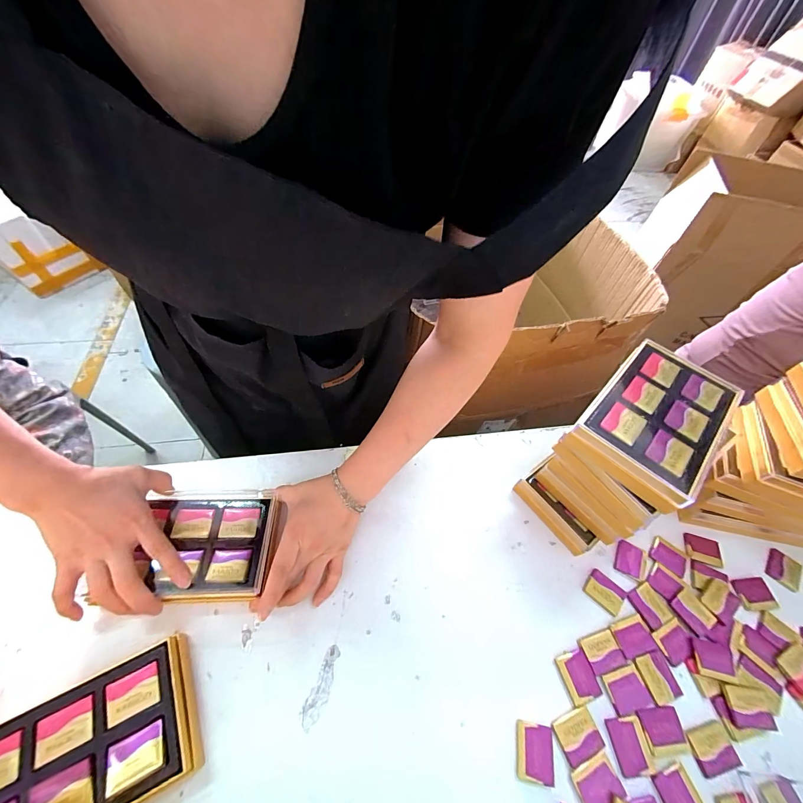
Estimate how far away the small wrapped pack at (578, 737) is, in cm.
32.0
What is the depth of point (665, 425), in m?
0.332
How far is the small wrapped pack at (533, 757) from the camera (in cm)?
31.3
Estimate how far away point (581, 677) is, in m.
0.343
